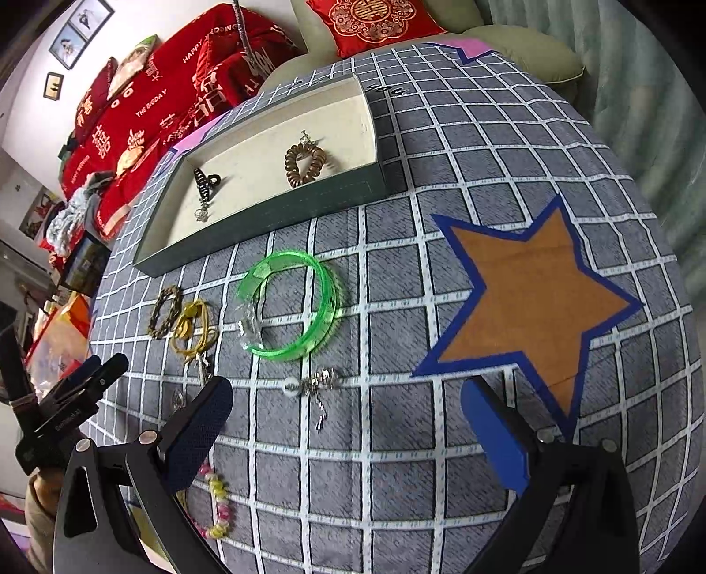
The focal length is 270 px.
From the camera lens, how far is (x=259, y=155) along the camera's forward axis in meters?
0.283

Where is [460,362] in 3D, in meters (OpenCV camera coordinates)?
(0.061, 0.032, 0.134)

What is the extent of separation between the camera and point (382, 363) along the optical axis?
0.485 feet

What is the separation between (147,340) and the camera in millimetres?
238

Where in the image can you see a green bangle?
(291, 305)

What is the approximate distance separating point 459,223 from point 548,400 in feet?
0.403

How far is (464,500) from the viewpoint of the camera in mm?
103

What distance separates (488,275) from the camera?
0.145 m

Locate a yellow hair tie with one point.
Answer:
(193, 327)

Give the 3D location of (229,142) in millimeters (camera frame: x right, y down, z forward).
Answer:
(-171, -235, 323)

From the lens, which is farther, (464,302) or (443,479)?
(464,302)

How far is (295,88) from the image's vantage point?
0.362 meters

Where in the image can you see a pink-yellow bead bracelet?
(222, 504)

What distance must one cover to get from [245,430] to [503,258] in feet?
0.658

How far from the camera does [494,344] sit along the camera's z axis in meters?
0.130

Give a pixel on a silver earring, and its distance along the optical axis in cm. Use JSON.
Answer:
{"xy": [315, 382], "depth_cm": 15.7}

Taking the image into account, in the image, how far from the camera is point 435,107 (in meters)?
0.221

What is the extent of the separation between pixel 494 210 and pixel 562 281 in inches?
2.62

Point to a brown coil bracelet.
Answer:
[304,164]

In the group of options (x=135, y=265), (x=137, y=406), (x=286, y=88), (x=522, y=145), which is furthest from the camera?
(x=286, y=88)

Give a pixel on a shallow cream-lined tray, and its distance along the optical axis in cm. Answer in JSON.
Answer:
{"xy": [264, 221], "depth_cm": 20.7}

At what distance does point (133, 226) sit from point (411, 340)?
1.722ft

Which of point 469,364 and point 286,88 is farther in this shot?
point 286,88
